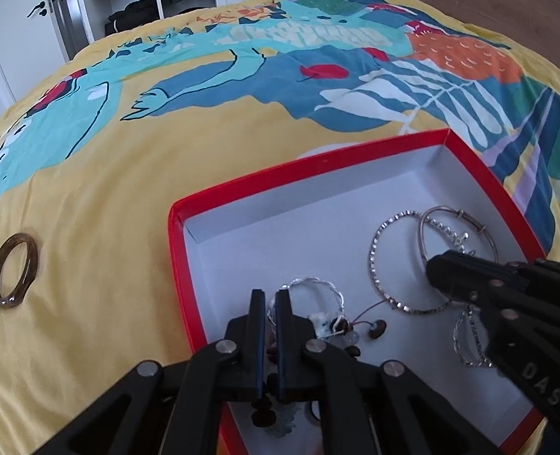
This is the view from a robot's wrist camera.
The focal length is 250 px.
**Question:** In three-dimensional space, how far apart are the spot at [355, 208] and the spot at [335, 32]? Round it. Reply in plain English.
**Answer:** The spot at [355, 208] and the spot at [335, 32] are 0.46 metres apart.

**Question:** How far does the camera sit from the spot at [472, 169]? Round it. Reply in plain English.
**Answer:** The range from the camera to the spot at [472, 169] is 0.15 metres.

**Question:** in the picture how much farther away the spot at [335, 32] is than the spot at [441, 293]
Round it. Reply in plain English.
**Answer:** The difference in camera distance, the spot at [335, 32] minus the spot at [441, 293], is 0.27 metres.

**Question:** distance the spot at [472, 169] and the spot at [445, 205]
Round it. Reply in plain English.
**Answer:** The segment joining the spot at [472, 169] and the spot at [445, 205] has a length of 0.04 metres.

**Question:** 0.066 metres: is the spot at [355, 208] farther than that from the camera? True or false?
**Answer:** True.

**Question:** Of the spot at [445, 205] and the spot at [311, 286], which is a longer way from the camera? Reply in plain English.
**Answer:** Comparing the spot at [445, 205] with the spot at [311, 286], the object at greater depth is the spot at [445, 205].

